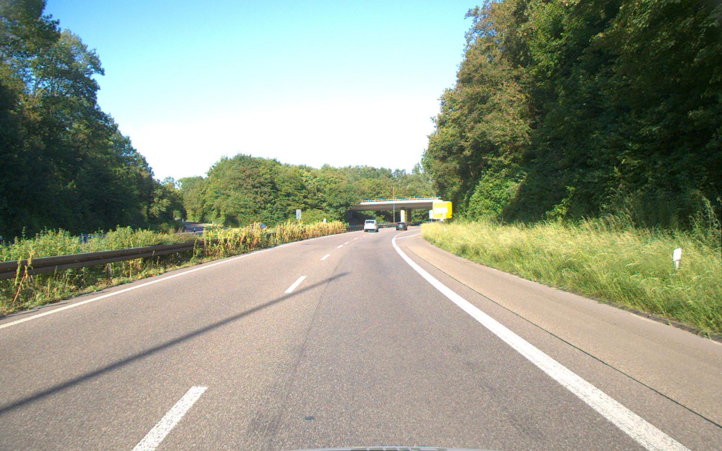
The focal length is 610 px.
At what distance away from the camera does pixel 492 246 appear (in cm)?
2413

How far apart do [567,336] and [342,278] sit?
9078 mm

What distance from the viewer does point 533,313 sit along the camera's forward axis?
1056cm

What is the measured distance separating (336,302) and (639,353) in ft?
19.4

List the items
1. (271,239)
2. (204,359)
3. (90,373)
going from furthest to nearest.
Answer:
(271,239)
(204,359)
(90,373)

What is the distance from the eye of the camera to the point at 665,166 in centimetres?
1844

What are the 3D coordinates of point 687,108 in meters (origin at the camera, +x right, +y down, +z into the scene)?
(9.22, -3.11, 17.47)

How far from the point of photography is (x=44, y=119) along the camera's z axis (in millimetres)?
77419

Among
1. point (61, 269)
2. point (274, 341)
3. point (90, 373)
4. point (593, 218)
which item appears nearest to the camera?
point (90, 373)

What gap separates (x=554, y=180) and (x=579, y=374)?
23.0 metres

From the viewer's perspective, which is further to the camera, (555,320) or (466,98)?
(466,98)

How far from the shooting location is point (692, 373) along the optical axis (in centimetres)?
639

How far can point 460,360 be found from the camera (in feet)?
22.8

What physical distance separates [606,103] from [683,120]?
4.79 metres

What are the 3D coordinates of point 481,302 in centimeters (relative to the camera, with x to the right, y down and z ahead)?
(225, 151, 1189)

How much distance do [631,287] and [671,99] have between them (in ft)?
28.7

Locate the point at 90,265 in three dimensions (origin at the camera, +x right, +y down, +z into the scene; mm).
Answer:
(-6410, 964, 14064)

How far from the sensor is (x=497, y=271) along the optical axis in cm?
1935

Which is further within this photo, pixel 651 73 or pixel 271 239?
pixel 271 239

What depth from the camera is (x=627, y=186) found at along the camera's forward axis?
20653mm

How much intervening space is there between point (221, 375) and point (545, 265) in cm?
1247

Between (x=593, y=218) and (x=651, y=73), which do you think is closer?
(x=651, y=73)

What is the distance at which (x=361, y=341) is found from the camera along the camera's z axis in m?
7.98
